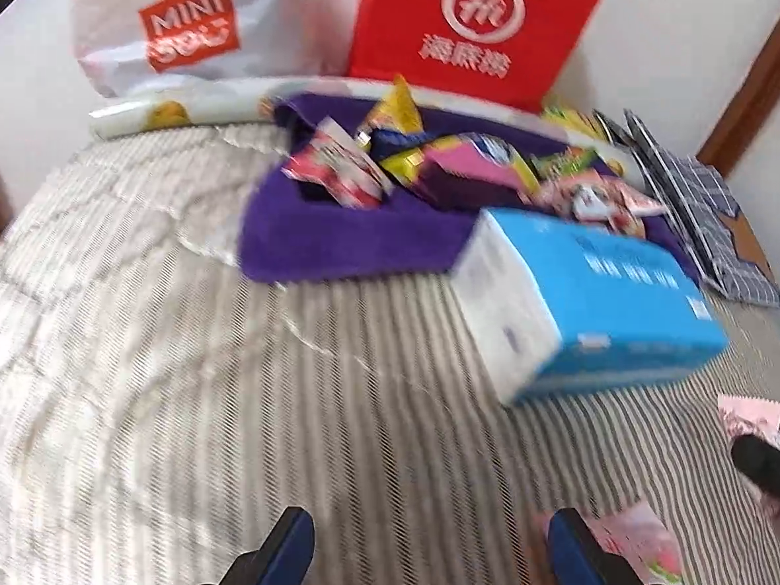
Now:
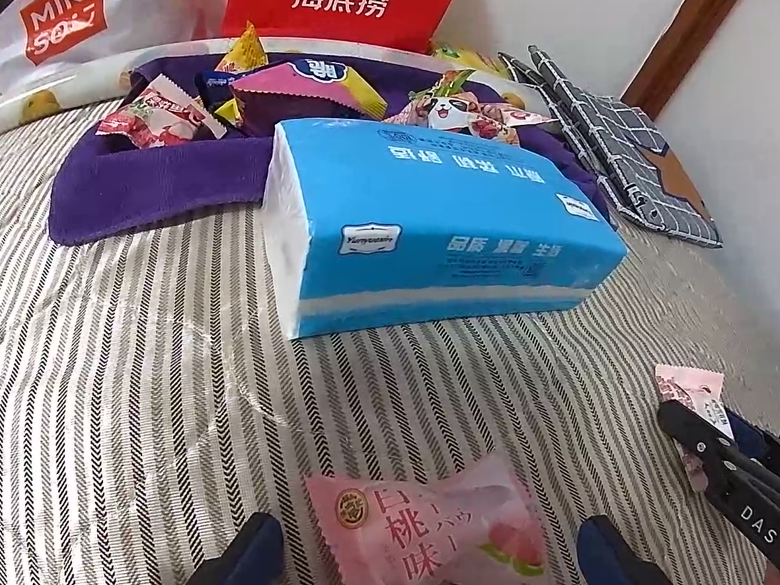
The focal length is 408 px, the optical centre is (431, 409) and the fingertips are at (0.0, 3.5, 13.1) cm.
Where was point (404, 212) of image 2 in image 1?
[610, 324]
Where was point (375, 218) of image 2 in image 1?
[595, 328]
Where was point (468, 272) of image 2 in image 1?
[632, 362]
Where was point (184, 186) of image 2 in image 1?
[387, 250]
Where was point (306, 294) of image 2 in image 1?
[536, 376]
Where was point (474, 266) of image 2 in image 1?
[637, 358]
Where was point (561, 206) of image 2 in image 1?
[690, 309]
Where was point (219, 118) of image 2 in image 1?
[385, 172]
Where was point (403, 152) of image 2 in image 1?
[595, 262]
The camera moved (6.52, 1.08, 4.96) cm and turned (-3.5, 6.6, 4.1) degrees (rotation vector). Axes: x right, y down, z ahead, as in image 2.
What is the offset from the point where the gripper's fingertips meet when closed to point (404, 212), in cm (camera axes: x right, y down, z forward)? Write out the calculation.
Match in image 1: (610, 324)
Lens distortion: too large to triangulate
Depth by eye ≈ 11.9 cm
Right of the camera ≈ -0.9 cm
Down from the camera ≈ -6.3 cm
From the fingertips = (right, down, depth) − fingertips = (-0.9, -6.3, 11.9) − (0.0, 3.5, 13.1) = (-0.9, -9.8, -1.2) cm
Between the fingers? no
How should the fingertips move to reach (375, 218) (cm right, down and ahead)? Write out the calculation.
Match in image 1: (595, 328)
Lens distortion: too large to triangulate
Depth by eye ≈ 11.4 cm
Right of the camera ≈ -1.7 cm
Down from the camera ≈ -5.8 cm
From the fingertips = (right, down, depth) − fingertips = (-1.7, -5.8, 11.4) − (0.0, 3.5, 13.1) = (-1.7, -9.3, -1.7) cm
Between the fingers? no
